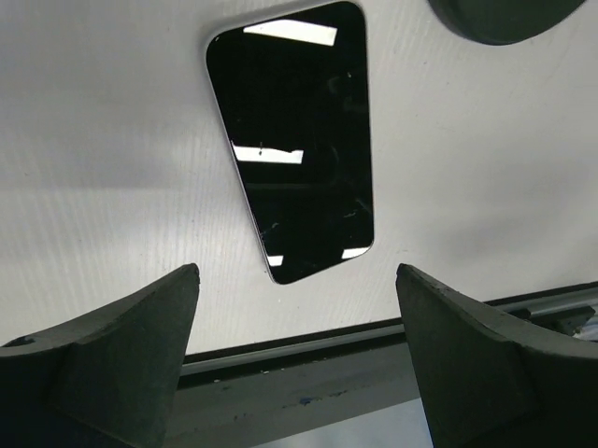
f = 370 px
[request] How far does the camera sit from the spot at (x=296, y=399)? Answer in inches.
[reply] roughly 13.4 inches
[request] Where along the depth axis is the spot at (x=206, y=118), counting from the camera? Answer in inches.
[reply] roughly 6.1 inches
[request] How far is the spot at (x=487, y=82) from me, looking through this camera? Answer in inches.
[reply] roughly 7.7 inches
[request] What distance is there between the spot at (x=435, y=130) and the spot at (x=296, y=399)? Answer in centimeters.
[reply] roughly 26.7 centimeters
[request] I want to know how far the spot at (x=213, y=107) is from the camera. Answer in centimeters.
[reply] roughly 15.3 centimeters
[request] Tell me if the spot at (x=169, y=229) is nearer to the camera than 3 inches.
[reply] no
